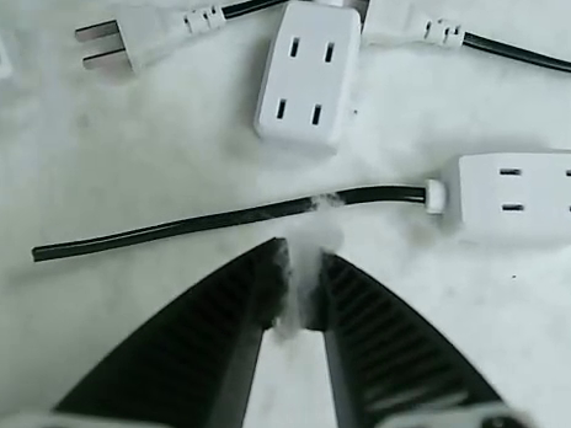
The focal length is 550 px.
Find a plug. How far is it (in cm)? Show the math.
Pixel: (310, 67)
Endpoints: (268, 59), (353, 77)
Size in the image = sqrt((353 - 268)^2 + (77 - 59)^2) = 87 px
True size: about 2.9 cm
Depth = focal length * true size / size in the image = 550 * 2.9 / 87 = 18.3 cm
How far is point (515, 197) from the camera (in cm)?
17.8
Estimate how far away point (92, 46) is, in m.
0.207
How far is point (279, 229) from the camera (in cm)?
19.2
